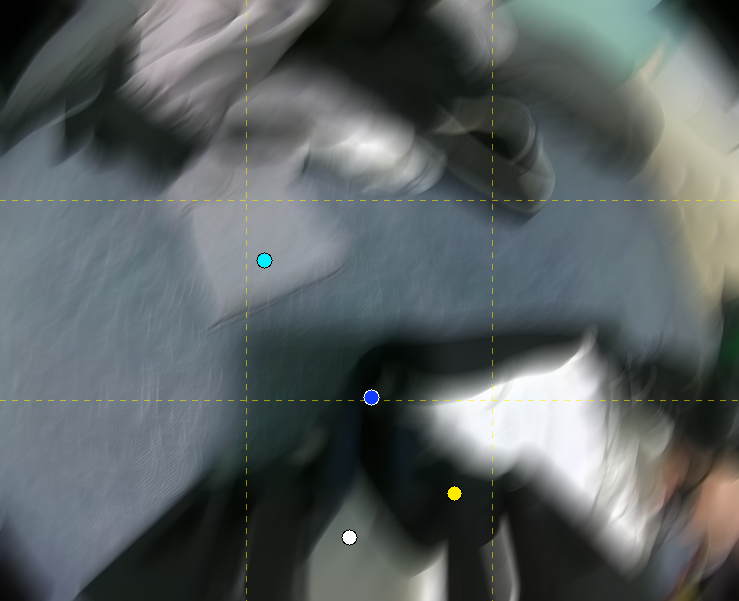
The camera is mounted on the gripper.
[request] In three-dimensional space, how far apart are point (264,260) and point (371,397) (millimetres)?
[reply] 86 millimetres
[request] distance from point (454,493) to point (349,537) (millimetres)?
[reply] 81 millimetres
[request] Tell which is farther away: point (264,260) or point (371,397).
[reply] Point (264,260)
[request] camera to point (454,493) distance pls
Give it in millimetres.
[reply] 57 millimetres
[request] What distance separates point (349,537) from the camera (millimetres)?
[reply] 102 millimetres
